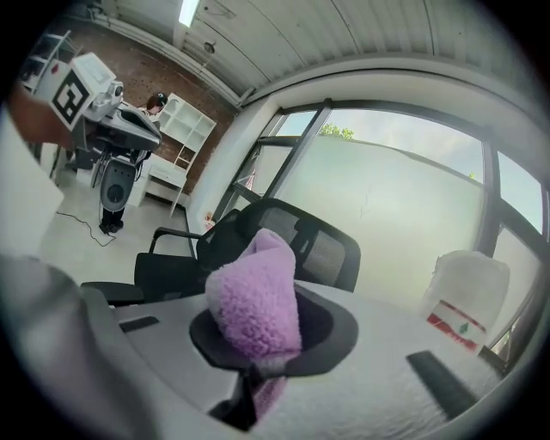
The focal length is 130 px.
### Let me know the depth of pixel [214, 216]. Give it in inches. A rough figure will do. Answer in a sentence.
The camera is separated from pixel [214, 216] by 83 in.

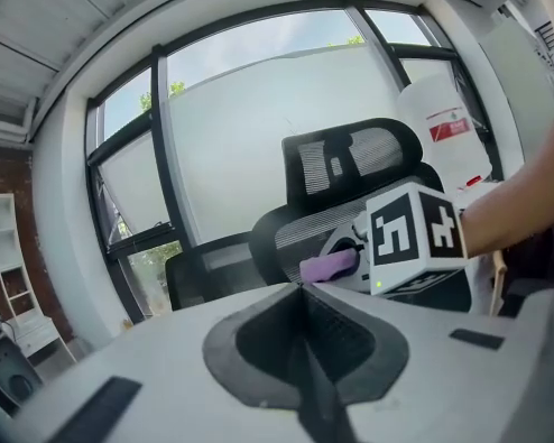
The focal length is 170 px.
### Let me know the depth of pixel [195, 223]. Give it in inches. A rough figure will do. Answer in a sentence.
The camera is separated from pixel [195, 223] by 45 in.

